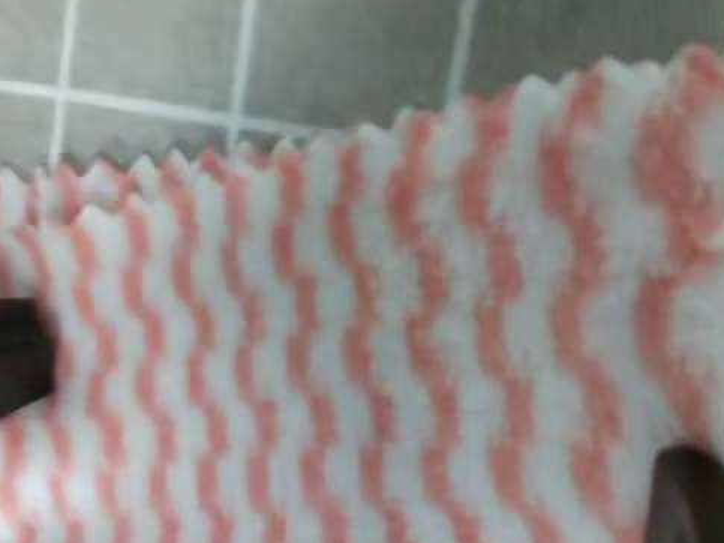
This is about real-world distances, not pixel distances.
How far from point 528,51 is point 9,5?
0.136 metres

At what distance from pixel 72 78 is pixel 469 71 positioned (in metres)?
0.102

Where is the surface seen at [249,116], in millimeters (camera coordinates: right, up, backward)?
(-25, 34, -204)

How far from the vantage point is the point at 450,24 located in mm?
184

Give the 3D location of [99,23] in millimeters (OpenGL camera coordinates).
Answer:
(-62, 59, -222)

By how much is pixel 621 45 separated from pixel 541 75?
0.59 inches

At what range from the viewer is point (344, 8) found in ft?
0.636

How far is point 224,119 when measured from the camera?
0.206m

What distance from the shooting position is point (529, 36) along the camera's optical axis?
177 millimetres

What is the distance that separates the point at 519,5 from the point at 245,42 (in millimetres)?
62

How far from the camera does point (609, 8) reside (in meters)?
0.170

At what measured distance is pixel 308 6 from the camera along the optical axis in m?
0.198

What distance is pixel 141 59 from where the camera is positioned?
217mm

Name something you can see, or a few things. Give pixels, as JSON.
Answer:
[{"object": "pink towel", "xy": [399, 419]}]

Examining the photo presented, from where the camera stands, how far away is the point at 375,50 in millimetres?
191
